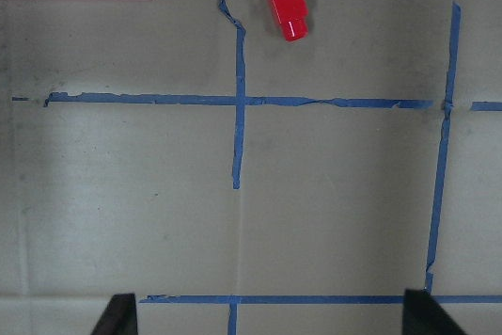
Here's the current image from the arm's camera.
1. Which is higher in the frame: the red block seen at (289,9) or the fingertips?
The red block seen at (289,9) is higher in the frame.
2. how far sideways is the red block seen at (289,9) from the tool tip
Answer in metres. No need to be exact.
The lateral move that lines the hand up with the red block seen at (289,9) is 0.04 m right.
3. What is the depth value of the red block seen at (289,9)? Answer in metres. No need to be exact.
The range from the camera to the red block seen at (289,9) is 0.45 m.
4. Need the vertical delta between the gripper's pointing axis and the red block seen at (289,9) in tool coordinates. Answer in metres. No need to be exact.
According to the wrist camera, the red block seen at (289,9) sits relative to the claw's center line at 0.16 m up.
